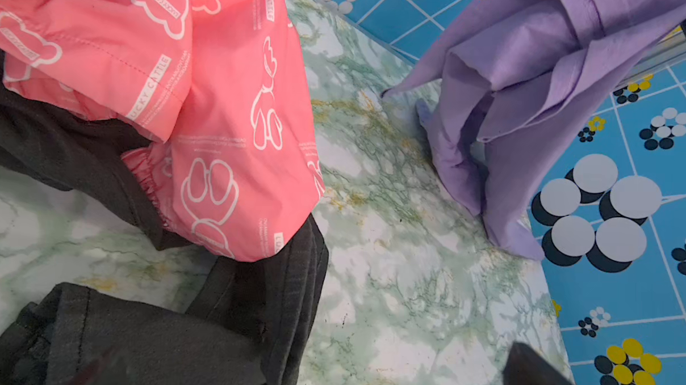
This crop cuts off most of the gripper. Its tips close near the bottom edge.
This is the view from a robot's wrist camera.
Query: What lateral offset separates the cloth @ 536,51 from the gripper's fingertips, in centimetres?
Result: Around 23.1 centimetres right.
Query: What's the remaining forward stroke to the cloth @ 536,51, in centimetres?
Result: It's 32.4 centimetres.
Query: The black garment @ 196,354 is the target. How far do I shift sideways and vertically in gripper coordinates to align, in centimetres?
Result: Go 7.3 centimetres left and 13.0 centimetres down.
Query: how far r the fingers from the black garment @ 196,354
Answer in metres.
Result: Roughly 0.179 metres.
